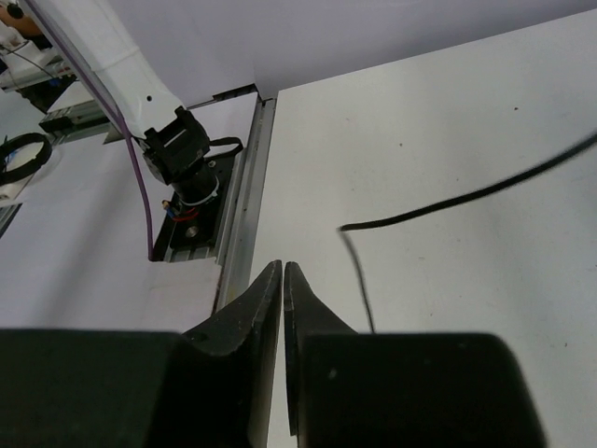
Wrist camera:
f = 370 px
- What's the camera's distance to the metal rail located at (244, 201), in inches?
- Roughly 21.8 inches.
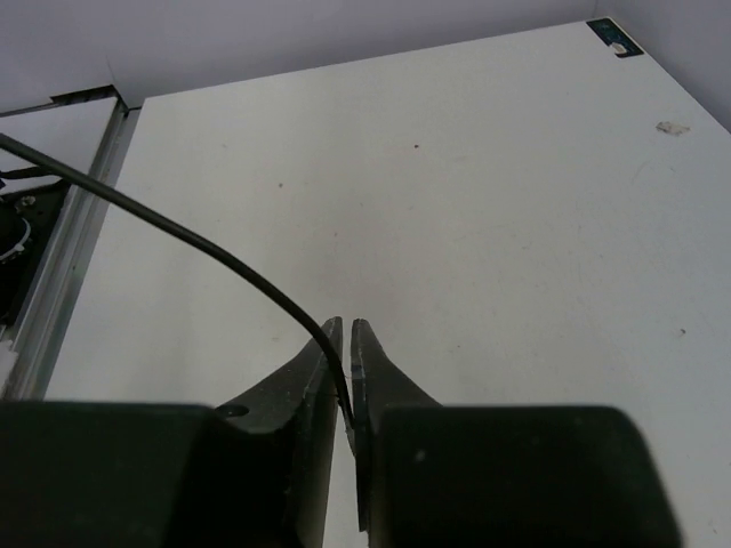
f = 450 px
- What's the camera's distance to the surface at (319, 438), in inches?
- Roughly 3.2 inches.
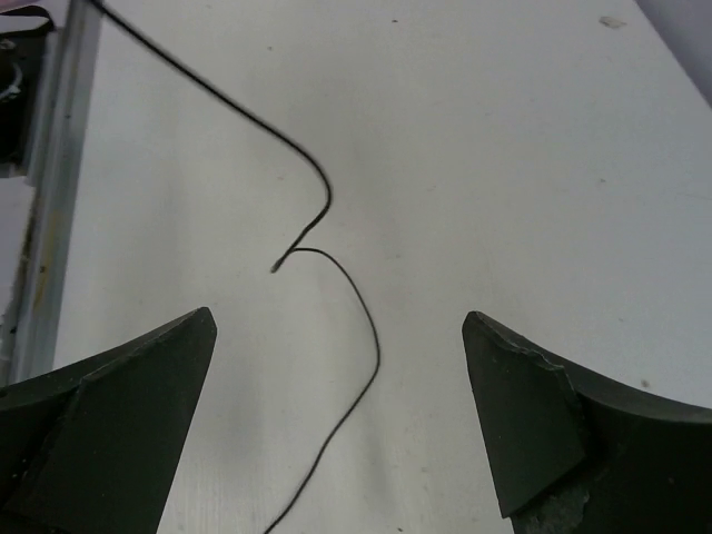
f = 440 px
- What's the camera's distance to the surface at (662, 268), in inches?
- Roughly 15.7 inches.
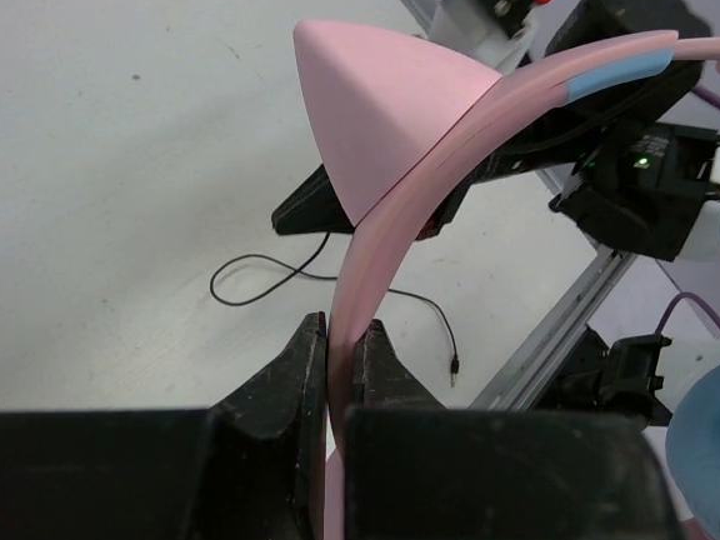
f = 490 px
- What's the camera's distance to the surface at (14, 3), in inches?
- Roughly 18.3 inches.
